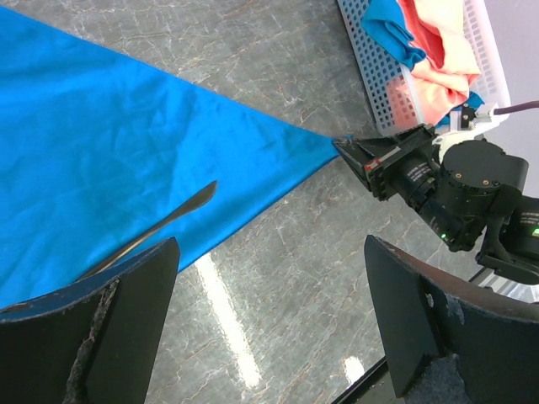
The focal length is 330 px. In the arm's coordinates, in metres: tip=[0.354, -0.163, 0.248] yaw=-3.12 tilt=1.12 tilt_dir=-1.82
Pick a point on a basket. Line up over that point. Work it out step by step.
Basket: at (388, 82)
Spot straight below the gripper: (167, 253)
Gap right in the image ≈ 0.282 m
Gap up in the image ≈ 0.243 m
Image right, in the arm's axes = (cos(yaw), sin(yaw)) = (cos(-3.12), sin(-3.12)) = (-1.000, -0.022)
Image up, in the arm's axes = (-sin(yaw), cos(yaw)) = (0.022, -1.000)
Move = gap right × image right + gap up × image up = 0.282 × (-1.000, -0.022) + 0.243 × (0.022, -1.000) = (-0.277, -0.249) m
Target = tip + move = (0.354, -0.163) + (-0.277, -0.249) = (0.077, -0.412) m
Distance to move = √((-0.277)² + (-0.249)²) = 0.372 m
Lined up before moving (within 0.02 m)? 0.372 ≥ 0.02, so no
